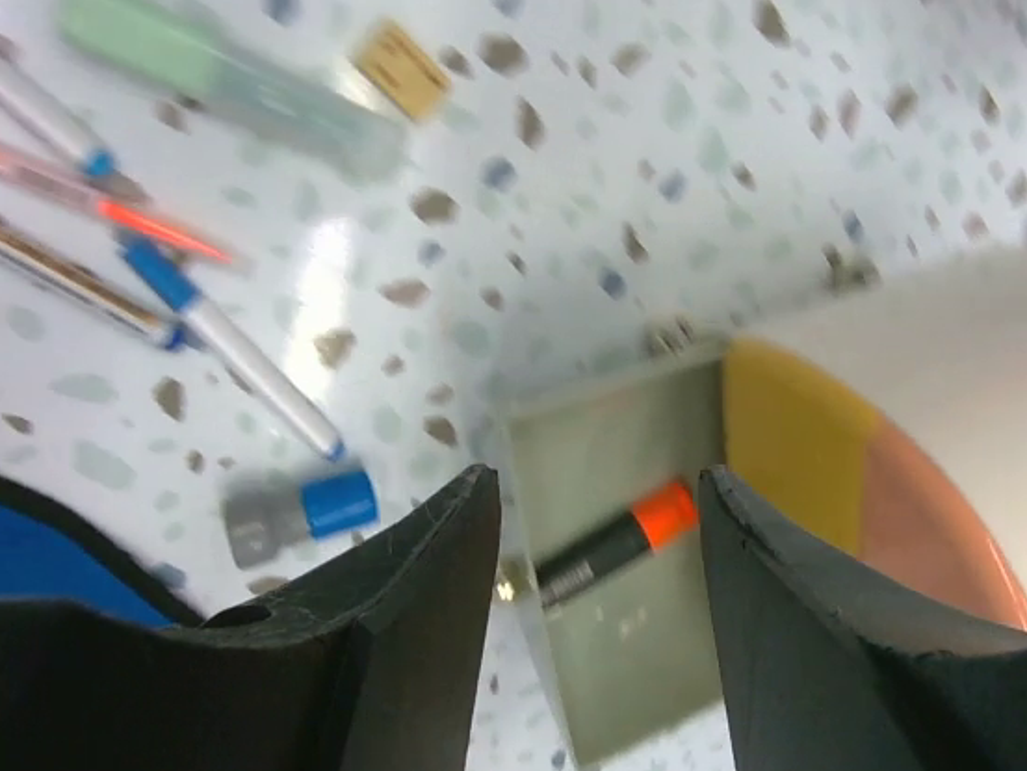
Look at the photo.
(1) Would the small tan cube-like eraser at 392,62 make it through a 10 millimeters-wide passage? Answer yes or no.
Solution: no
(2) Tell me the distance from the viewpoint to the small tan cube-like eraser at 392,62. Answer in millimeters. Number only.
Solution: 283
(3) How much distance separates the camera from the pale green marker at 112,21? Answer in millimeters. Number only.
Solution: 243
